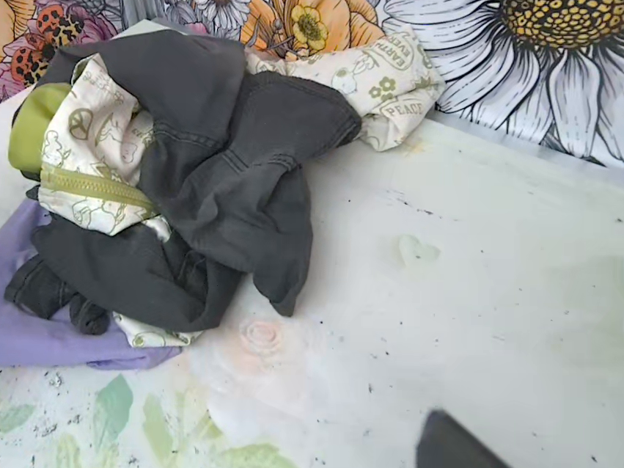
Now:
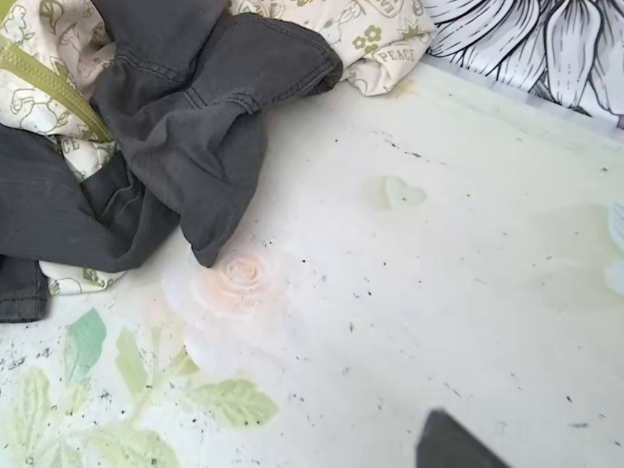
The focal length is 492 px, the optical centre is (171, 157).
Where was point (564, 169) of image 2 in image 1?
[578, 221]
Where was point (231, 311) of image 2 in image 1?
[252, 375]
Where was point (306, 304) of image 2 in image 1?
[325, 365]
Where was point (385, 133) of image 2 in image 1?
[397, 192]
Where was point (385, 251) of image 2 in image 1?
[401, 311]
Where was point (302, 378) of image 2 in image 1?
[323, 442]
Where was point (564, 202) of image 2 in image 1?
[580, 254]
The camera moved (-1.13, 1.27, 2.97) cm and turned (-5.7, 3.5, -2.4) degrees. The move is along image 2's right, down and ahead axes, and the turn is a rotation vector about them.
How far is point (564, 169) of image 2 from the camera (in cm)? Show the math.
Match in image 1: (578, 221)
Lens distortion: small
Corrected for the turn = (578, 221) rotated by (5.7, -3.5, 2.4) degrees = (525, 185)
Disparity in x = 525 - 564 = -39 px
Pixels from centre = 525 - 171 = 354 px
Depth = (focal length * move right - pixels from centre * move ahead) / disparity = (492 * (-1.13) - 354 * 2.97) / (-39) = (-555.96 - 1051.38) / (-39) = -1607.34 / (-39) = 41.2 cm
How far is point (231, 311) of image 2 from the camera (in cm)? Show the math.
Match in image 1: (252, 375)
Lens distortion: small, but non-square pixels can throw off triangulation
Depth ~ 36.6 cm
